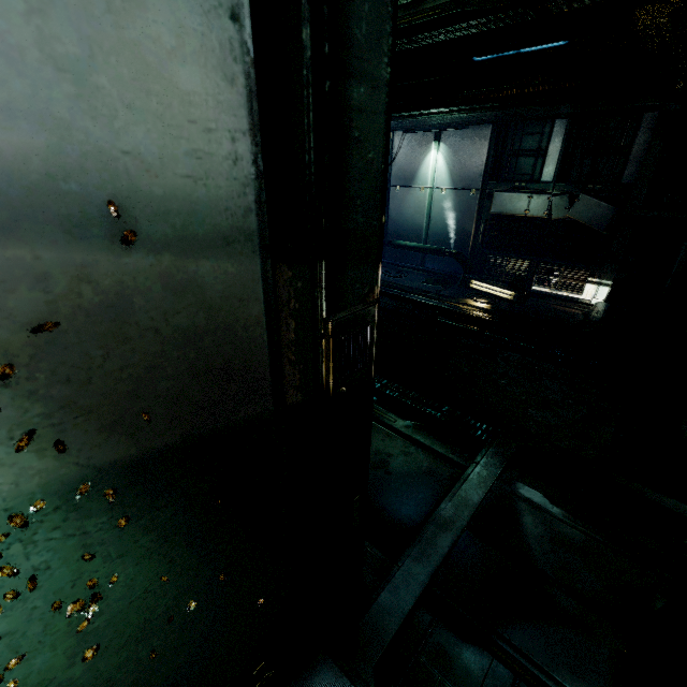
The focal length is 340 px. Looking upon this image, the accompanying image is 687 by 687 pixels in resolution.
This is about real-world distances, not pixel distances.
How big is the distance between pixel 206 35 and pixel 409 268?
40.7ft

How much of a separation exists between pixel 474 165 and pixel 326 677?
11879 mm

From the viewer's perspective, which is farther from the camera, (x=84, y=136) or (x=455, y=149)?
(x=455, y=149)

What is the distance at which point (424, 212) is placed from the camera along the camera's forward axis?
1195 centimetres

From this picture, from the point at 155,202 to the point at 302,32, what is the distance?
0.50 meters

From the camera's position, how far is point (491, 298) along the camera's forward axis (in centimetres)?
949

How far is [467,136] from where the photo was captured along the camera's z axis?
404 inches

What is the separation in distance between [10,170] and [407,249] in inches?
492

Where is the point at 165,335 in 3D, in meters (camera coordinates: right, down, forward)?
(-0.38, -0.02, 0.74)

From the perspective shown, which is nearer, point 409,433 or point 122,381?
point 122,381

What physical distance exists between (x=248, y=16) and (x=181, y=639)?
64.3 inches

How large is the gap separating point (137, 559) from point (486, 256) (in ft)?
38.9

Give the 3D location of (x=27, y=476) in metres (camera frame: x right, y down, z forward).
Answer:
(-0.58, 0.24, 0.63)

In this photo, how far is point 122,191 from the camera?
23.7 inches

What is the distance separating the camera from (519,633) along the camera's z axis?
2516 mm

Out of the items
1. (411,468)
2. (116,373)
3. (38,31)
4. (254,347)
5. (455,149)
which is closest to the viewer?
(38,31)

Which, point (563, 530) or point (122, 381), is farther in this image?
point (563, 530)

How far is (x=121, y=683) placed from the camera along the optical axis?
945mm

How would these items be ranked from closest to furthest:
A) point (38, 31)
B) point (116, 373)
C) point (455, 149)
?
point (38, 31) < point (116, 373) < point (455, 149)

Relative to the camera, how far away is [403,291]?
393 inches

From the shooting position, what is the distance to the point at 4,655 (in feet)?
2.28

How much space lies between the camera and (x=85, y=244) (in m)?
0.59

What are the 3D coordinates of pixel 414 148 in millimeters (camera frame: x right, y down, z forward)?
(2382, -6501, 11461)
